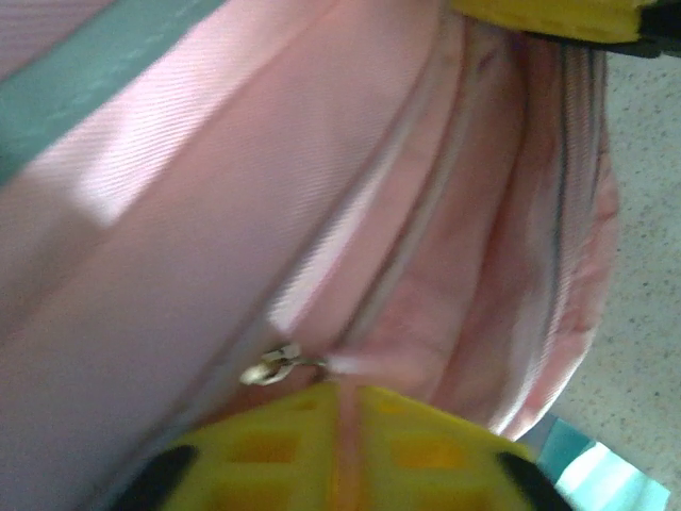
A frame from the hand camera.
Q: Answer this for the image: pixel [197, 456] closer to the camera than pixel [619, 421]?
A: yes
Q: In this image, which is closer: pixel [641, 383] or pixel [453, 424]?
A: pixel [453, 424]
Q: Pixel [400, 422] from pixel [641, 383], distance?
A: 20.5 centimetres
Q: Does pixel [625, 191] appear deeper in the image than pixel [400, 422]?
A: yes
